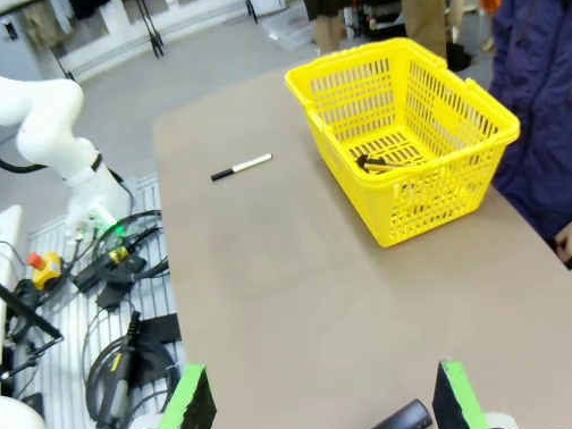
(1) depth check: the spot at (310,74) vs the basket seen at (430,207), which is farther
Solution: The spot at (310,74)
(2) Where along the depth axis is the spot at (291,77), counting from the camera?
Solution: 70.3 cm
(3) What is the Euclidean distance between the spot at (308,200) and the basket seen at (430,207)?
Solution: 24.6 cm
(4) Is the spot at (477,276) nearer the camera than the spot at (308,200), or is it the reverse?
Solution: The spot at (477,276)
